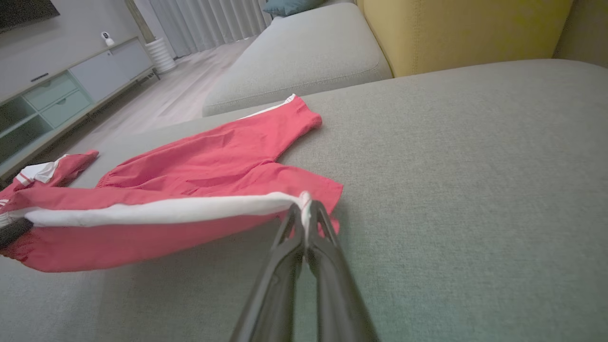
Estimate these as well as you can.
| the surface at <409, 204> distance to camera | 211 mm |
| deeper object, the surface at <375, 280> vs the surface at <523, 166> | the surface at <523, 166> |
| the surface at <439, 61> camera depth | 486 mm |
